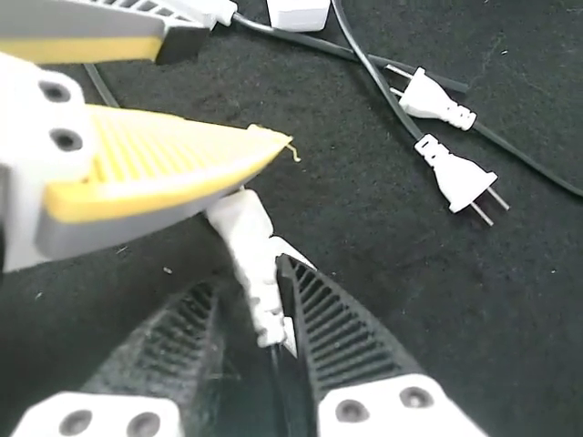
(1) is the spot at (208, 17) behind the white held plug at (246, 238) depth-wise
Solution: Yes.
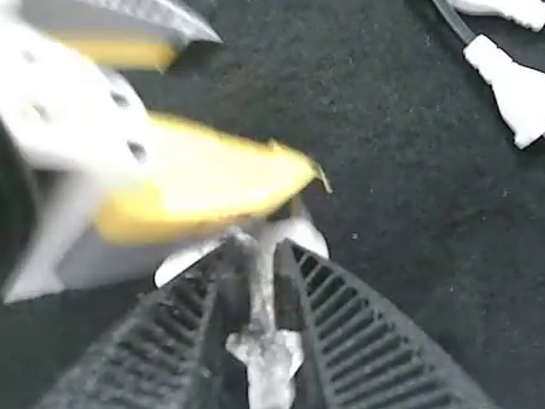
(2) is the spot at (59, 174) behind the spot at (504, 37) depth-wise
Solution: No.
